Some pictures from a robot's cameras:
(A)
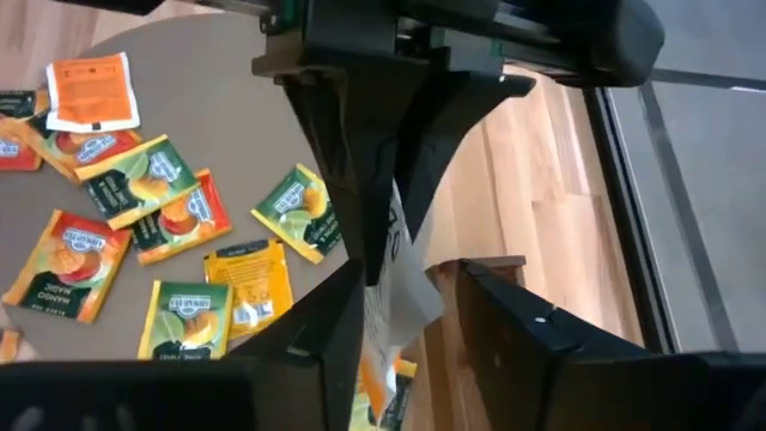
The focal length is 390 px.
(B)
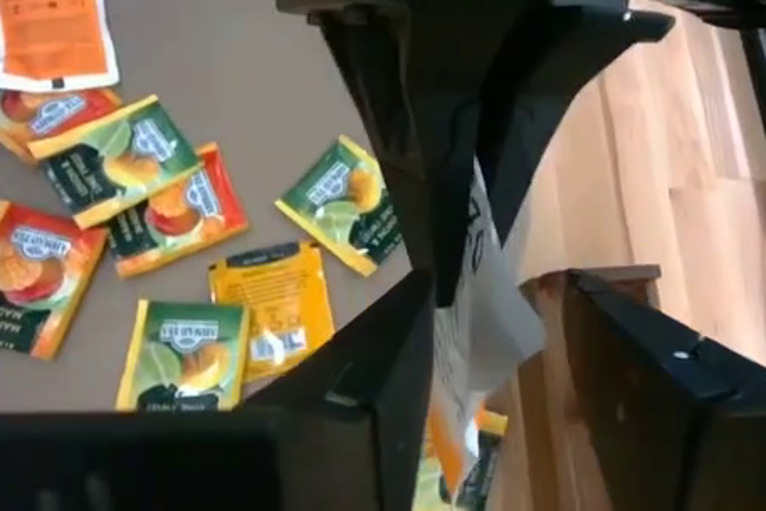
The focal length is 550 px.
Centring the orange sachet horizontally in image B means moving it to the right.
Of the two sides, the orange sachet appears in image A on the left.
